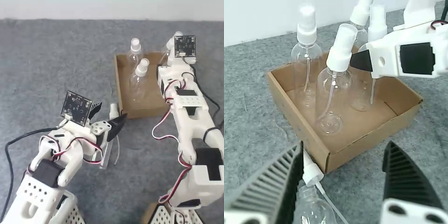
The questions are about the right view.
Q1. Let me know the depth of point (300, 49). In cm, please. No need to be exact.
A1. 25 cm

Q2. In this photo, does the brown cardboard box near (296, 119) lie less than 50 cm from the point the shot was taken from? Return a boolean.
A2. true

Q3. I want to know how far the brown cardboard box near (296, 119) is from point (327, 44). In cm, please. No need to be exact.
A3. 24 cm

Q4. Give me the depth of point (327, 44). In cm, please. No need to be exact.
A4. 44 cm

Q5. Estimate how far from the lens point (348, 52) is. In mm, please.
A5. 205 mm

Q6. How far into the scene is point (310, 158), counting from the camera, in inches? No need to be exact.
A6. 10 in

